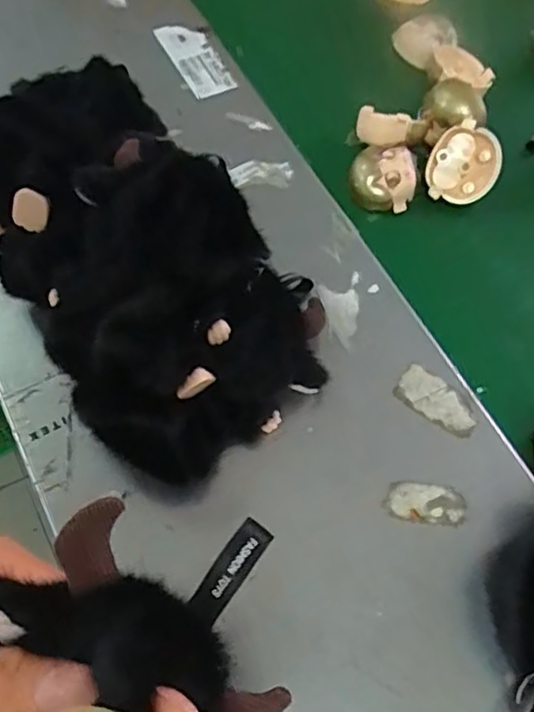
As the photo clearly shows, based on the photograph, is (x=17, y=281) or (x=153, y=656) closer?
(x=153, y=656)

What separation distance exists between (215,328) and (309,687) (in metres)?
0.177

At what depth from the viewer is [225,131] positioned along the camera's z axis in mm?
445

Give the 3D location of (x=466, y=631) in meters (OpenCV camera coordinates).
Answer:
(0.097, 0.134, 0.297)

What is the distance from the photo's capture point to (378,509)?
1.066 feet

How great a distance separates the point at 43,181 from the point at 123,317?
0.102 meters

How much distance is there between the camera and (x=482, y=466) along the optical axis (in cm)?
33.8

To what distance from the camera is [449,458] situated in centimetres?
34.1

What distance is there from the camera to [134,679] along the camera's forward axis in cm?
16.0

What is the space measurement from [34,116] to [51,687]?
1.008 ft

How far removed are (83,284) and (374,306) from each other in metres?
0.172

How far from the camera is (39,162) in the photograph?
1.122ft

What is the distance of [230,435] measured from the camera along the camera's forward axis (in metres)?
0.323

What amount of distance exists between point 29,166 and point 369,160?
0.229 meters

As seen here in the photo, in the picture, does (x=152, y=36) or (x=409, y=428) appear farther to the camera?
(x=152, y=36)

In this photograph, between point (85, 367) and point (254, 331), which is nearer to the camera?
point (85, 367)

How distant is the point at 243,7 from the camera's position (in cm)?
67.5

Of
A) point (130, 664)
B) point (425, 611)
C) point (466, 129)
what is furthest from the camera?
point (466, 129)

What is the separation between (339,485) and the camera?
329mm

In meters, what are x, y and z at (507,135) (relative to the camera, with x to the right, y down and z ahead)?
(0.180, -0.163, 0.497)

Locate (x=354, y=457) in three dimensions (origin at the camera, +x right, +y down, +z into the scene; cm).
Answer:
(4.7, 5.5, 33.7)

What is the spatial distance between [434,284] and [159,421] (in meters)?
0.225

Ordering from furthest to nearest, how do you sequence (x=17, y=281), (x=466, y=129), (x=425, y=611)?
(x=466, y=129) → (x=17, y=281) → (x=425, y=611)
